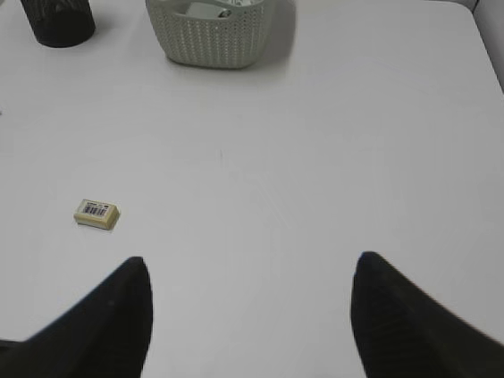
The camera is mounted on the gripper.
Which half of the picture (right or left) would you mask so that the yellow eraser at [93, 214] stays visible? right
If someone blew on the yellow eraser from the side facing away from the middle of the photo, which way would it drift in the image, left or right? right
